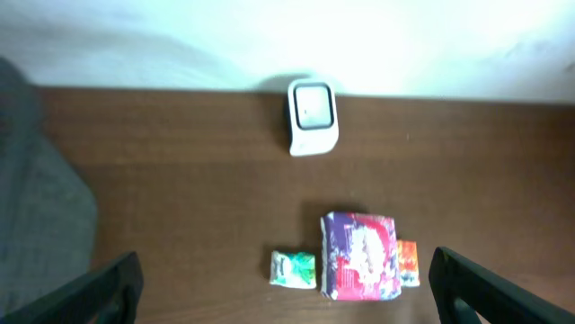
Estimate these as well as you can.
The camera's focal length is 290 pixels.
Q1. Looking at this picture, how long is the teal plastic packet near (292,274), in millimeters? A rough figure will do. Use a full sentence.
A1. The estimate for the length of the teal plastic packet near (292,274) is 72 mm.

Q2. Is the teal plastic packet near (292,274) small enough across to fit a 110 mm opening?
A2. Yes

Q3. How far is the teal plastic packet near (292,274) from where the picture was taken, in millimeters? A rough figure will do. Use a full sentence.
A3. In camera coordinates, the teal plastic packet near (292,274) has a depth of 460 mm.

